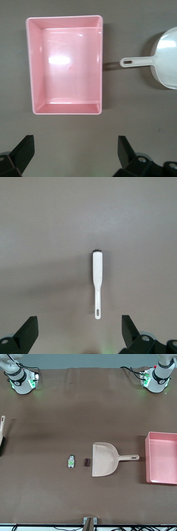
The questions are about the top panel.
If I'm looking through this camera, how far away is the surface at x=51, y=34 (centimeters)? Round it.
around 55 cm
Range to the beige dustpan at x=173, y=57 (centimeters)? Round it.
around 56 cm
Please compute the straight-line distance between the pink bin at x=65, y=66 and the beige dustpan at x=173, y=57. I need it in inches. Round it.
around 17 in
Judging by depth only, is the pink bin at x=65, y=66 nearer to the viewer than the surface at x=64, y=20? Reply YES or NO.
NO
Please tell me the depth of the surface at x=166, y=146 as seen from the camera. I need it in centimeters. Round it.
around 62 cm
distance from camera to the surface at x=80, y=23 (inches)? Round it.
around 20 in
